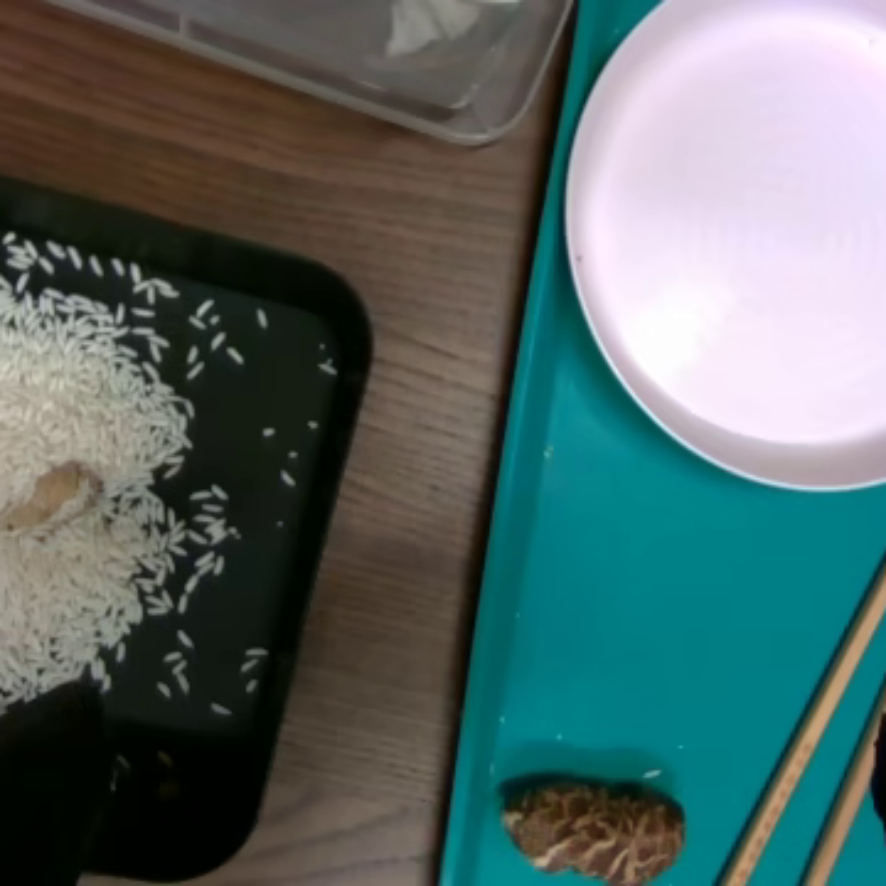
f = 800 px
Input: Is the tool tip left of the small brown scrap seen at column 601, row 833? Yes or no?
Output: Yes.
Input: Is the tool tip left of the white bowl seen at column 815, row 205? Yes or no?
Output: Yes.
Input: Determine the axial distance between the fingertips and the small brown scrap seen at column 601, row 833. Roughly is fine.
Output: Approx. 109mm.
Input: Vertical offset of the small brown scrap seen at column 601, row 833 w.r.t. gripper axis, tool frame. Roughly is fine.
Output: 158mm down.
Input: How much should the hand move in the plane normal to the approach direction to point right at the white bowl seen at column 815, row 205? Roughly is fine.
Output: 118mm right and 22mm up.
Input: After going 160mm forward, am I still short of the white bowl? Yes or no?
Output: Yes.
